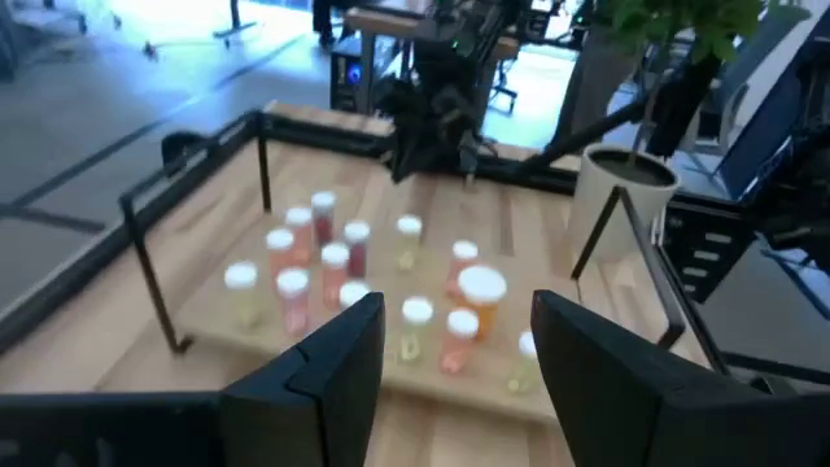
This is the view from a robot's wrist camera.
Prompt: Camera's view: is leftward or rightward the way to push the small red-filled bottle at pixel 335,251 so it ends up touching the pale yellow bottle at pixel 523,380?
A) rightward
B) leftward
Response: A

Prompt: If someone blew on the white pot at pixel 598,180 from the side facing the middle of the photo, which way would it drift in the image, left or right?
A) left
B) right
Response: B

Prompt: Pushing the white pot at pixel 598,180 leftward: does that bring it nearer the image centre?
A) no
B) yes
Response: B

